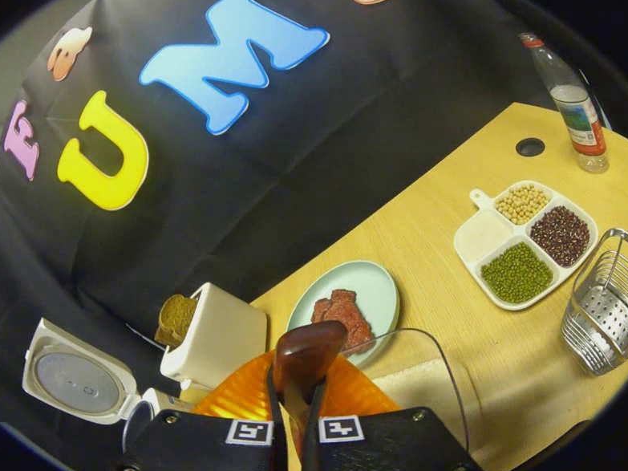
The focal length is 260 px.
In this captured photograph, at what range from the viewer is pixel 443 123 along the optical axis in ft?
1.400

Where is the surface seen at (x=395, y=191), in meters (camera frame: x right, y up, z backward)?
(0.170, 0.104, -0.512)

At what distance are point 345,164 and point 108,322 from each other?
0.933m

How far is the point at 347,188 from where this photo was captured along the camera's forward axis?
511mm

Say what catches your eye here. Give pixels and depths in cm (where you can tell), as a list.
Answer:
- bottle [571, 107]
- wooden spoon [305, 355]: 8.6 cm
- divided tray [475, 239]: 29.7 cm
- chopstick holder [613, 300]
- light green plate [374, 287]: 37.6 cm
- clear container [427, 381]

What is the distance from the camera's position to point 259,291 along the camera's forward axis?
0.661 metres

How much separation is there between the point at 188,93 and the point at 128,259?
21.02 inches

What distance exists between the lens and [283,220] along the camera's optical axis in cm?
55.1

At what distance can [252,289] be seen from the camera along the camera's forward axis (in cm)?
65.8

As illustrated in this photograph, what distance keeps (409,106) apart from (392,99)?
3.7cm

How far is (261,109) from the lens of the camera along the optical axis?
42.8 centimetres

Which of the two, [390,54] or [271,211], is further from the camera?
[271,211]

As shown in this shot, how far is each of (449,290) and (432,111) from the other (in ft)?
1.251

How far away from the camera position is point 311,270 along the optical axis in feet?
1.828

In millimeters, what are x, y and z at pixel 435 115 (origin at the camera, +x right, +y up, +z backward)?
(246, 269, -419)

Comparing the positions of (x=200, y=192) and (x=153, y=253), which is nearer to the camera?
(x=200, y=192)

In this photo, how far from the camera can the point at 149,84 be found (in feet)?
1.239

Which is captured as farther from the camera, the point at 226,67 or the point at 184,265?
the point at 184,265
